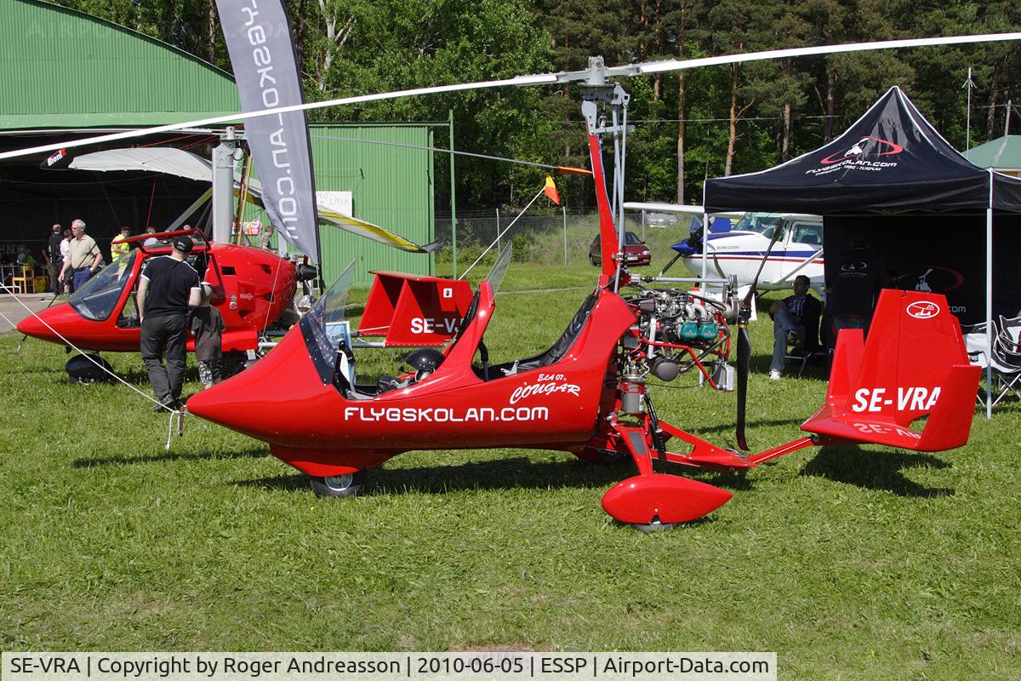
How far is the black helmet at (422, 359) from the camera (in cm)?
671.1
